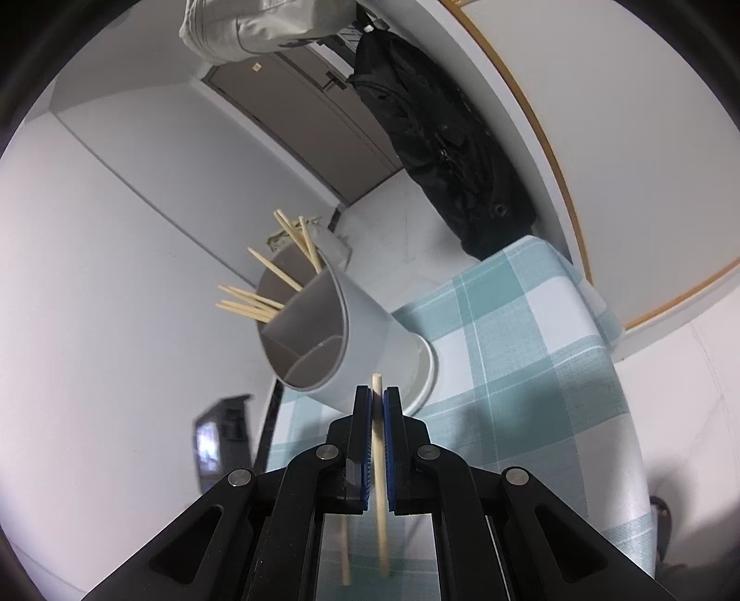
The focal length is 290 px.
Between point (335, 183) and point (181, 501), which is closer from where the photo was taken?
point (181, 501)

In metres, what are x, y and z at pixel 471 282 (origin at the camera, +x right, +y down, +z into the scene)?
(0.107, -0.044, 0.316)

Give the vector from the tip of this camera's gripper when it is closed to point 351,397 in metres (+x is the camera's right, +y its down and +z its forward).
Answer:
(-0.024, 0.028, 0.104)

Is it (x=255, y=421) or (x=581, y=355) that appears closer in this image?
(x=581, y=355)

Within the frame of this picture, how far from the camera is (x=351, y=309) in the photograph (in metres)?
0.216

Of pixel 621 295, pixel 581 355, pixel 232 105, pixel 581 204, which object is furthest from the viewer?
pixel 232 105

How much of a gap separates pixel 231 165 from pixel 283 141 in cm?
67.3

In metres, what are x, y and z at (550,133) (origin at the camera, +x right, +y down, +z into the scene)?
(0.163, -0.178, 0.191)

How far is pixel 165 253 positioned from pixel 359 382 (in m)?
1.359

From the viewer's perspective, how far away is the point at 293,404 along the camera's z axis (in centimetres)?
42.6

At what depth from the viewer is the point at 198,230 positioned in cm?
126.0

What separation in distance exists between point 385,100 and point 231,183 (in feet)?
5.733

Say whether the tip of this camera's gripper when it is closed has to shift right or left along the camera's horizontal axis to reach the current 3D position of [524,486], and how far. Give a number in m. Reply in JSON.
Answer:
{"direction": "right", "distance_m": 0.035}

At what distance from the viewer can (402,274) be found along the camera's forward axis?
1244 millimetres

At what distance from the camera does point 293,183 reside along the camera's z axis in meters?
2.152

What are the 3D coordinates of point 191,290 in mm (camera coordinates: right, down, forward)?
(-881, -143, 1130)

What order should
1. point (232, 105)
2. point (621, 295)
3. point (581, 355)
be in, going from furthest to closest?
1. point (232, 105)
2. point (621, 295)
3. point (581, 355)

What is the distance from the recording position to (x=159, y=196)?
108.9 centimetres

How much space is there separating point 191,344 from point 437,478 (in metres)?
1.288

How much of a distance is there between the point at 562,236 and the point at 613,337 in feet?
0.717

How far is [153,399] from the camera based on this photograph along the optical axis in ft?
2.687

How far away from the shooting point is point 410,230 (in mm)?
1437

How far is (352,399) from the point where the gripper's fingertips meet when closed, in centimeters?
11.4

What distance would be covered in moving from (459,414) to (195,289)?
52.60 inches

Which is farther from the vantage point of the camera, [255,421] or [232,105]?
[232,105]

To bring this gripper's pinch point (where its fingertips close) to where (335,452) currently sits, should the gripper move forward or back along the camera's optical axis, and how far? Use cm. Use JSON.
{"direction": "back", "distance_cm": 5.4}

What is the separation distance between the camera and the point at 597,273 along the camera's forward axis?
30.6 centimetres
